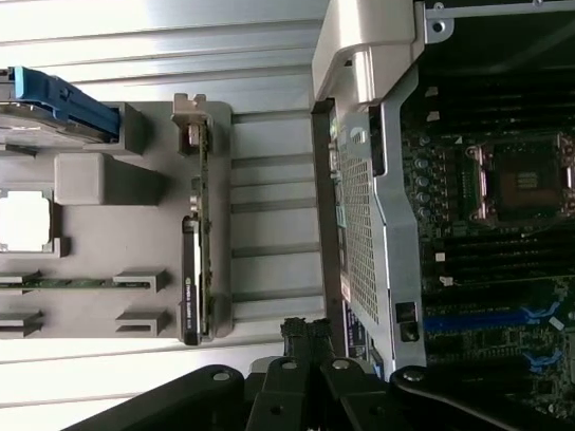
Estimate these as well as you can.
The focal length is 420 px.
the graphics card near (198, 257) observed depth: 288mm
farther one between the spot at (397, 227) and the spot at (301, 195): the spot at (301, 195)
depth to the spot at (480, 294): 356mm
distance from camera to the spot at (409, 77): 216mm
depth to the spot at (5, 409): 373mm
